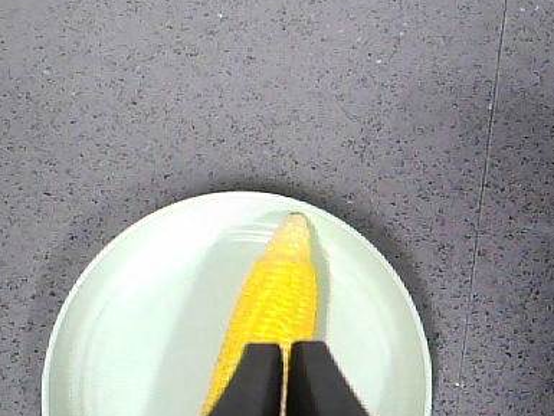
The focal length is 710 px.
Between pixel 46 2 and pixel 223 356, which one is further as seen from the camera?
pixel 46 2

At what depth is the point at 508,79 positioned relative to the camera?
449mm

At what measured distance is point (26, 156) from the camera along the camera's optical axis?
0.43 m

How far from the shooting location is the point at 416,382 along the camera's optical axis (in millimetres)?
362

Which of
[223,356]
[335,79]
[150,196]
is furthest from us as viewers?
[335,79]

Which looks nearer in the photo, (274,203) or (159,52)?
(274,203)

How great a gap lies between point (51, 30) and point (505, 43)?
0.955 feet

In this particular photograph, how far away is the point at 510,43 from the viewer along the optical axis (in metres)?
0.46

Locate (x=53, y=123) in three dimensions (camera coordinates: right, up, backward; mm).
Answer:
(-136, 52, -438)

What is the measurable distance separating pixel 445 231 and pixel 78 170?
0.719ft

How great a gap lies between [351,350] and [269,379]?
0.943 ft

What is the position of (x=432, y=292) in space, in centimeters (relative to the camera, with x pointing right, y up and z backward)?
(8.8, -4.8, -40.0)

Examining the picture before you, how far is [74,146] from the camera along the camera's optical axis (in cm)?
43.2

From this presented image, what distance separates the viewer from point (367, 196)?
16.56 inches

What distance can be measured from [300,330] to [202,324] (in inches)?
2.45

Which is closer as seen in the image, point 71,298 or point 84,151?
point 71,298

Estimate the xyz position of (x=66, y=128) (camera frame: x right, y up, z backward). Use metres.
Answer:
(-0.127, 0.048, -0.436)

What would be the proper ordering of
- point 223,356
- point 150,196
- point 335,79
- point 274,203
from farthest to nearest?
point 335,79 → point 150,196 → point 274,203 → point 223,356

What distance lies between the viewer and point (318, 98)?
17.48 inches

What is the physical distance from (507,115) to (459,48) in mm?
55

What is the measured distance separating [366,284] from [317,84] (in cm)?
13.7

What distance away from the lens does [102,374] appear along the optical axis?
37.4 cm

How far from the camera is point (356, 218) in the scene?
0.42 metres
